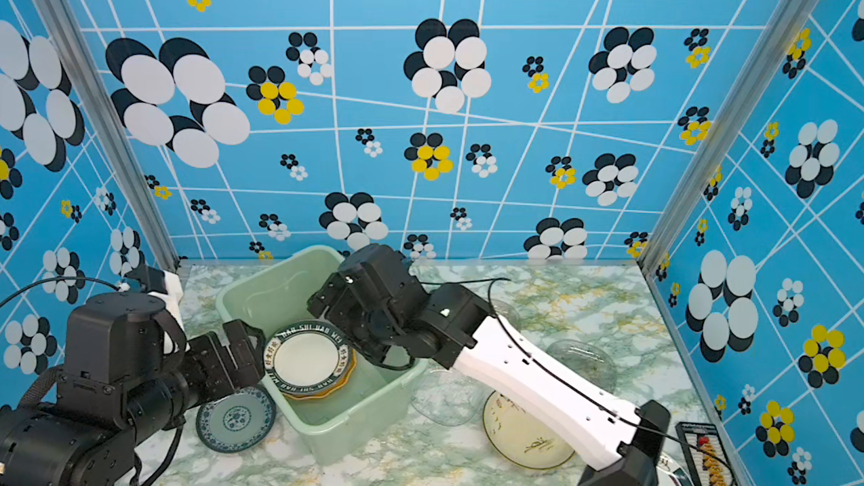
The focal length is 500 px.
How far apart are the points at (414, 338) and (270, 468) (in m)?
0.521
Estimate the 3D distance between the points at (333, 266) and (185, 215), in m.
0.432
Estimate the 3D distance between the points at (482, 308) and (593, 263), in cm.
84.5
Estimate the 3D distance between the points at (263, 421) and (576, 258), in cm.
85.8
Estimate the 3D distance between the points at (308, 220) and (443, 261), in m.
0.356
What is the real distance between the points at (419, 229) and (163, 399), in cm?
86.8
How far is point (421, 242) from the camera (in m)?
1.235
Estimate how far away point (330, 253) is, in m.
0.984
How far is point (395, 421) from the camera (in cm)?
96.6
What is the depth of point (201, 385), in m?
0.482
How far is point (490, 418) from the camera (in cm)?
95.1
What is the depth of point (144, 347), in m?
0.385
